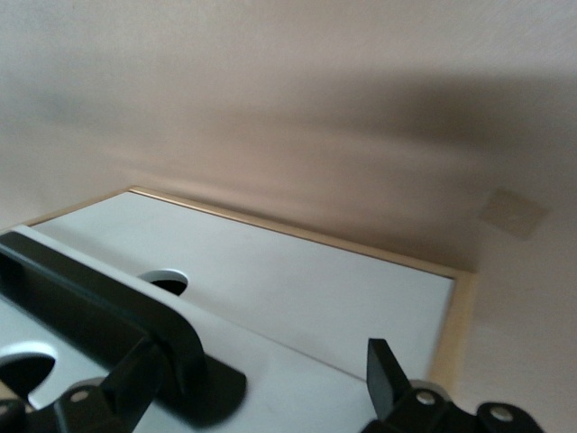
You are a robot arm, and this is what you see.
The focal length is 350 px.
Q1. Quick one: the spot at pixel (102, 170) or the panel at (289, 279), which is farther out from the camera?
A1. the spot at pixel (102, 170)

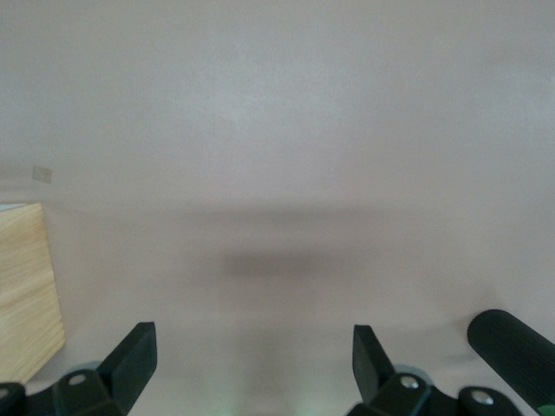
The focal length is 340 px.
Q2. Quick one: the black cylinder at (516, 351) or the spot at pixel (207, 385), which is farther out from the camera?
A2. the spot at pixel (207, 385)

